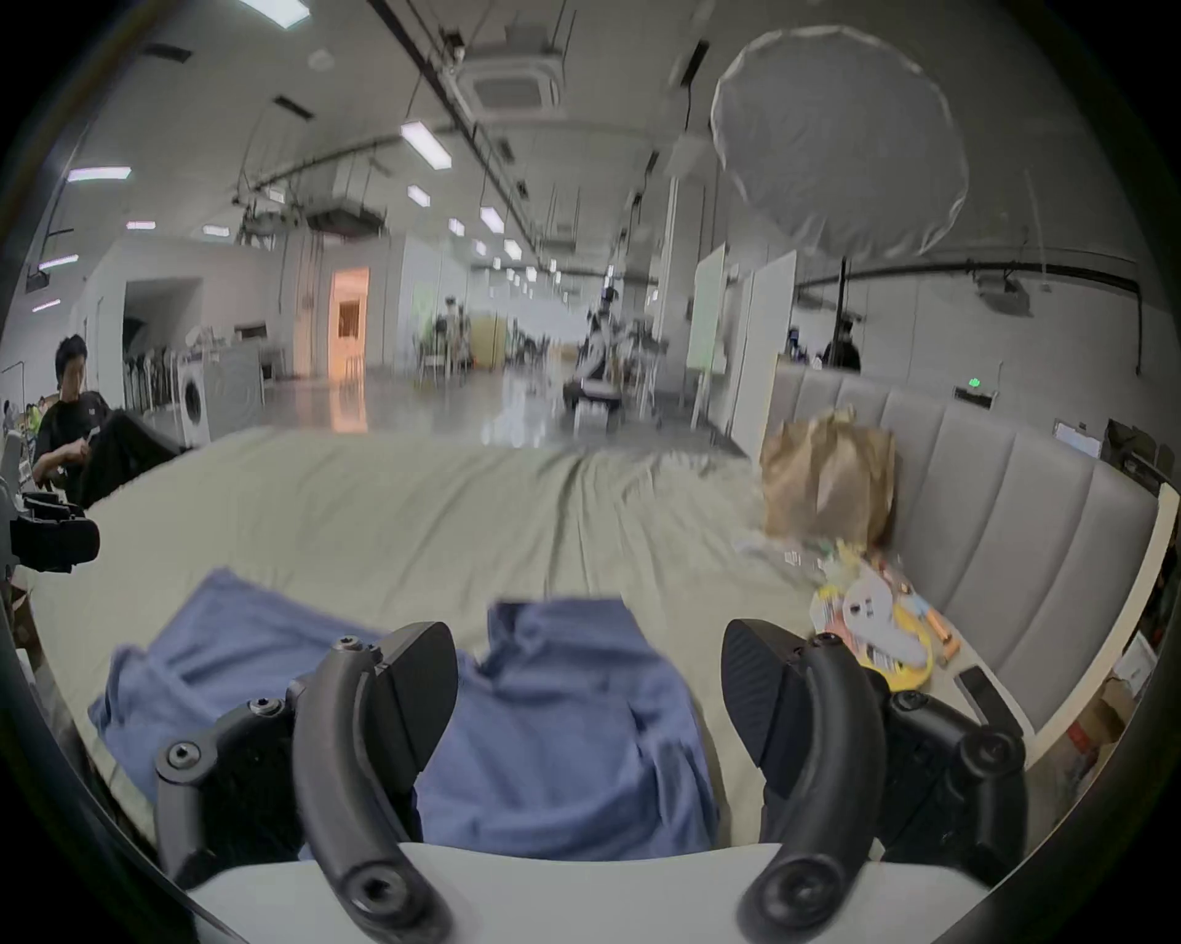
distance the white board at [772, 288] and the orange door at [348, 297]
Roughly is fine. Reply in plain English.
The segment joining the white board at [772, 288] and the orange door at [348, 297] has a length of 739 cm.

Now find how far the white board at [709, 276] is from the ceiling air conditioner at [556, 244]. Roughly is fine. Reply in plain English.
The distance separating the ceiling air conditioner at [556, 244] and the white board at [709, 276] is roughly 447 cm.

